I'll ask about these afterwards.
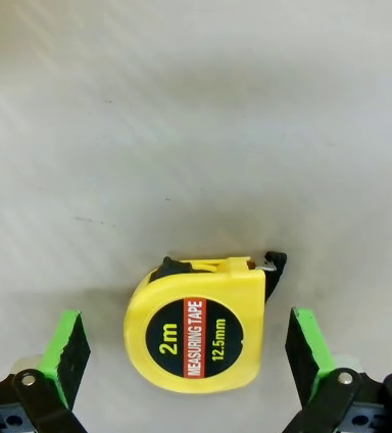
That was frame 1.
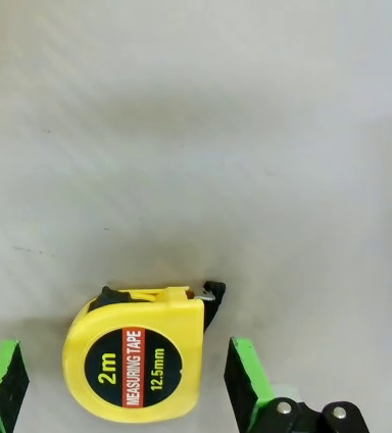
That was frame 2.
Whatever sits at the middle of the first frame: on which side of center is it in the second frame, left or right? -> left
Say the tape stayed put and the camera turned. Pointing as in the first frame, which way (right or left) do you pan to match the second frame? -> right
